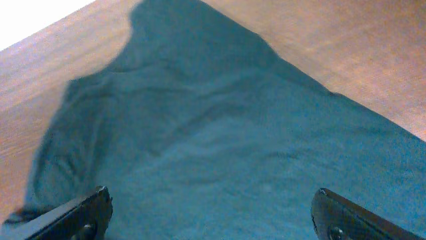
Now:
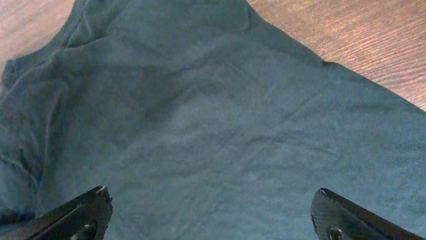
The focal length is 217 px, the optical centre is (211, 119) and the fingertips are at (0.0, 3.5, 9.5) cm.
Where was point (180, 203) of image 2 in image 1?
[202, 208]
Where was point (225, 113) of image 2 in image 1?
[246, 131]
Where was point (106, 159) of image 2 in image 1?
[141, 165]
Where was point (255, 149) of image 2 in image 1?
[270, 163]
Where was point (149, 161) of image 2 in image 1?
[178, 169]
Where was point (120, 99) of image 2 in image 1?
[157, 115]
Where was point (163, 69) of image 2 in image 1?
[196, 92]
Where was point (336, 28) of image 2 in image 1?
[341, 67]
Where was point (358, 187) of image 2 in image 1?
[364, 202]
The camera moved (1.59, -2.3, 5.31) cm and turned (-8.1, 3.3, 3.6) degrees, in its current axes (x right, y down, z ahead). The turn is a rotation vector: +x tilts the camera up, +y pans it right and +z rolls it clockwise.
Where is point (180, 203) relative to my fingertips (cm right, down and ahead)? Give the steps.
Same point in image 1: (202, 208)
Lens distortion: small
With the camera's turn undone = (202, 208) rotated by (8.1, -3.3, -3.6) degrees = (195, 175)
Shift in y = 175 - 203 = -28 px
Pixels from centre = 175 - 119 = 56 px
Depth = (focal length · move down - pixels from centre · move ahead) / shift = (217 · (-2.3) - 56 · 5.31) / (-28) = (-499.1 - 297.36) / (-28) = -796.46 / (-28) = 28.4 cm
Right of the camera = (x - centre x) · depth / focal length = (180 - 211) · 28.4 / 217 = -4.1 cm
Down from the camera = (y - centre y) · depth / focal length = (203 - 119) · 28.4 / 217 = 11.0 cm
Offset = (right, down, depth) - fingertips = (-4.1, 11.0, 28.4) - (0.0, 3.5, 9.5) = (-4.1, 7.5, 18.9) cm
Would the fingertips close on that exact spot? no
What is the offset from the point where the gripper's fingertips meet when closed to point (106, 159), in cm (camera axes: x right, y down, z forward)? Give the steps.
Same point in image 1: (141, 165)
Lens distortion: small
With the camera's turn undone = (141, 165) rotated by (8.1, -3.3, -3.6) degrees = (131, 139)
Shift in x = 131 - 106 = 25 px
Pixels from centre = 131 - 211 = -80 px
Depth = (focal length · move right - pixels from centre · move ahead) / shift = (217 · 1.59 - (-80) · 5.31) / 25 = (345.03 - (-424.8)) / 25 = 769.83 / 25 = 30.8 cm
Right of the camera = (x - centre x) · depth / focal length = (106 - 211) · 30.8 / 217 = -14.9 cm
Down from the camera = (y - centre y) · depth / focal length = (159 - 119) · 30.8 / 217 = 5.7 cm
Offset = (right, down, depth) - fingertips = (-14.9, 5.7, 30.8) - (0.0, 3.5, 9.5) = (-14.9, 2.2, 21.3) cm
Would the fingertips close on that exact spot? no
